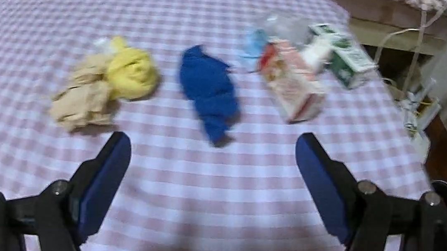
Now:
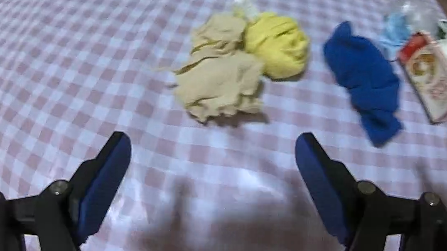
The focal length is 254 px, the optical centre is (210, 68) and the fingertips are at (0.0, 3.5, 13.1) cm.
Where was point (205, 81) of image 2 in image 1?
[68, 104]
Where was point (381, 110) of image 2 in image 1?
[208, 115]
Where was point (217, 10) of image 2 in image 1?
[97, 51]
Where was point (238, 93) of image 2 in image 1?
[87, 110]
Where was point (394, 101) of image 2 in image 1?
[229, 107]
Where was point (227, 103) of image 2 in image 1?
[78, 117]
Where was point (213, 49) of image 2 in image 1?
[78, 81]
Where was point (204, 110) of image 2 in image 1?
[69, 124]
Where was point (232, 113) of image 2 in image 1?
[83, 124]
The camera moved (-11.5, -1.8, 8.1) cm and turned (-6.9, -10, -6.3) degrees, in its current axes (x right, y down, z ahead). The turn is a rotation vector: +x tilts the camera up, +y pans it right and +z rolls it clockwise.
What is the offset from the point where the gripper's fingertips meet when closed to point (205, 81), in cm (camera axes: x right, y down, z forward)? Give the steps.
Same point in image 1: (68, 104)
Lens distortion: too large to triangulate
Depth by eye ≈ 20.5 cm
Right of the camera = (x - centre x) * depth / focal length = (205 - 210) * 20.5 / 254 = -0.4 cm
Down from the camera = (y - centre y) * depth / focal length = (81 - 68) * 20.5 / 254 = 1.0 cm
From the fingertips = (right, down, depth) - fingertips = (-0.4, 1.0, 20.5) - (0.0, 3.5, 13.1) = (-0.4, -2.5, 7.4) cm
Between the fingers? no
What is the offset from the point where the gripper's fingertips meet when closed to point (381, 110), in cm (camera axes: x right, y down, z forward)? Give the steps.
Same point in image 1: (208, 115)
Lens distortion: too large to triangulate
Depth by eye ≈ 19.6 cm
Right of the camera ≈ 15.9 cm
Down from the camera ≈ 3.9 cm
From the fingertips = (right, down, depth) - fingertips = (15.9, 3.9, 19.6) - (0.0, 3.5, 13.1) = (15.9, 0.4, 6.5) cm
Between the fingers? no
